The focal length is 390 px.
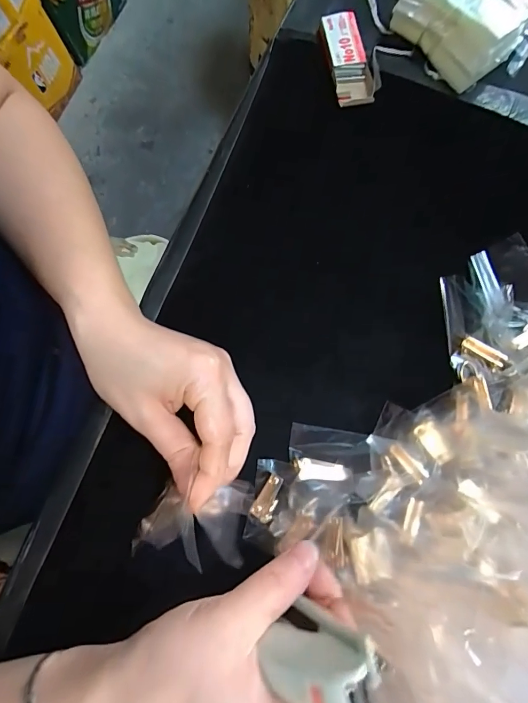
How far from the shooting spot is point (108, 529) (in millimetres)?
283

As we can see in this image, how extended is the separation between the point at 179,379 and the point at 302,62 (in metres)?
0.298

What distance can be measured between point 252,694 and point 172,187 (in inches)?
45.99

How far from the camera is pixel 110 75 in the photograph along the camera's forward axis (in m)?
1.140

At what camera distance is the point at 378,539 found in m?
0.269

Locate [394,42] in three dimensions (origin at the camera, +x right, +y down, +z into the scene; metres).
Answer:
(0.116, -0.277, 0.329)

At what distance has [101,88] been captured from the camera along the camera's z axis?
112.3 centimetres

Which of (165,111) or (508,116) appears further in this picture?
(165,111)

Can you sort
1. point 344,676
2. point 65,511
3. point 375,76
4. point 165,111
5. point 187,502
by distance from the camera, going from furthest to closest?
point 165,111 > point 375,76 > point 65,511 > point 187,502 > point 344,676

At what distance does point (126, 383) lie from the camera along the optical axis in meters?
0.217

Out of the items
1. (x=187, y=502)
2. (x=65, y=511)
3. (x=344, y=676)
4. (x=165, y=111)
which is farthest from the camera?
(x=165, y=111)

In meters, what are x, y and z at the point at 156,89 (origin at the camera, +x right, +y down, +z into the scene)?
(-0.332, -0.810, 1.137)

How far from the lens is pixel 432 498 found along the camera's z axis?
27.1cm

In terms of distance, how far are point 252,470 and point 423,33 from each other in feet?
1.269

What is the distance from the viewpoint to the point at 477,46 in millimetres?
291

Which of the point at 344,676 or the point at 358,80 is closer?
the point at 344,676

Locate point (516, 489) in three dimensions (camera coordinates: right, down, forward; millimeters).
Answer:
(167, 90, 261)

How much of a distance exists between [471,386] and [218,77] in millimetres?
1158

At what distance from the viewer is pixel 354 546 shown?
0.883 ft

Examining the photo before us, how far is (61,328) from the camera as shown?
0.319 meters

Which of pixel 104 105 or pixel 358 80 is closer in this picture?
pixel 358 80

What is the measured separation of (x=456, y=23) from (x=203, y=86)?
3.347 ft
